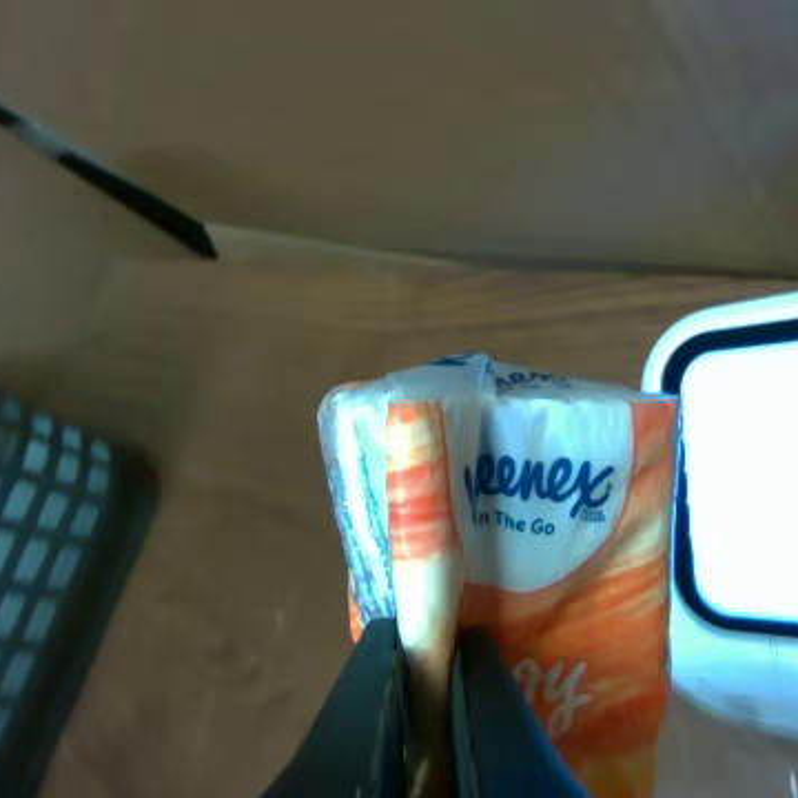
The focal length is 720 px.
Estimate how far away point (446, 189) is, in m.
0.38
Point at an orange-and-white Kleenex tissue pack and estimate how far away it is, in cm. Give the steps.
Position in the image: (502, 464)
Endpoints: (348, 569), (668, 578)
Span in the image = sqrt((668 - 348)**2 + (578 - 569)**2) = 320 px
Real span ~ 4.4 cm
Distance = focal length * real span / span in the image = 720 * 4.4 / 320 = 9.9 cm
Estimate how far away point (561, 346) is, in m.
0.36
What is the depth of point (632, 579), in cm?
9.8
